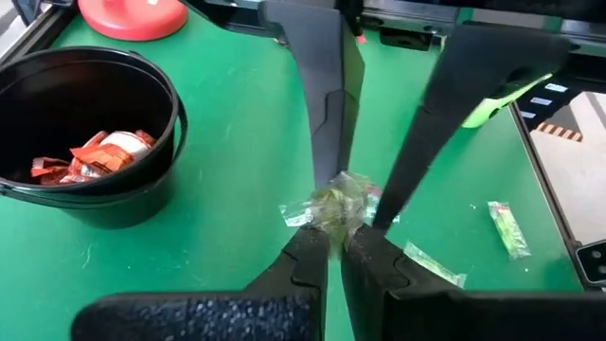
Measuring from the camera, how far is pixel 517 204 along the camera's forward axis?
1.376ft

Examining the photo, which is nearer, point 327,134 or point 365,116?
point 327,134

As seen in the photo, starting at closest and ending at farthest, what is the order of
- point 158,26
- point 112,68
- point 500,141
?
point 112,68 < point 158,26 < point 500,141

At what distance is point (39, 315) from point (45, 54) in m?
0.221

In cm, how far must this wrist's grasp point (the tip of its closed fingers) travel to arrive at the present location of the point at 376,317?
4.7

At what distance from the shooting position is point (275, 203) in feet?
1.154

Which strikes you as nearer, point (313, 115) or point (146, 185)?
point (313, 115)

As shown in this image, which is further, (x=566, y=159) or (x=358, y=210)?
(x=566, y=159)

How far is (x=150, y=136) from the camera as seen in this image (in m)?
0.308

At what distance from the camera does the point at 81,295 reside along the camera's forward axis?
27.0cm

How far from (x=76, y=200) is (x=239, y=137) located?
0.665 feet

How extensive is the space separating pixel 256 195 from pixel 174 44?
28.3 cm

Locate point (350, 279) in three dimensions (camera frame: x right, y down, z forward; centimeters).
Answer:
(1.2, 2.9, 8.2)

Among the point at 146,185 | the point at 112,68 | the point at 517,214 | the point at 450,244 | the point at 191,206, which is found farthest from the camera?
the point at 517,214

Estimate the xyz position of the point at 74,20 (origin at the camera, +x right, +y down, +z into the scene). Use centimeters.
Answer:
(-33.8, -22.3, 44.3)

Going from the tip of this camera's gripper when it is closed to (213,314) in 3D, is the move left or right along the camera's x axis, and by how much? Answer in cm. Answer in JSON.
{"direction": "left", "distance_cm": 2.1}

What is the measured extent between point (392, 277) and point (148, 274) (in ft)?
0.952

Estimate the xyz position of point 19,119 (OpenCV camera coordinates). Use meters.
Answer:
(-0.244, -0.046, 0.259)

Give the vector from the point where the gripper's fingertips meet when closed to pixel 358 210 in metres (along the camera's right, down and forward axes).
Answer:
(0.007, -0.007, -0.009)

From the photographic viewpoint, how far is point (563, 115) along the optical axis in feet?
6.596

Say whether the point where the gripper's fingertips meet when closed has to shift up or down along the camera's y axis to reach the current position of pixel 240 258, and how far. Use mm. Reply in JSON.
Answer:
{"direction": "down", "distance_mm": 67}

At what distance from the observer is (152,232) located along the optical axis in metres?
0.309

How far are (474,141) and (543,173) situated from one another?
113 millimetres

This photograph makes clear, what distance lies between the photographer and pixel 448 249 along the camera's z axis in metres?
0.362

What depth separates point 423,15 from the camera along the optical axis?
4.06 inches

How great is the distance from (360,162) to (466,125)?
0.203m

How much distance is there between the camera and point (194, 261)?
302 mm
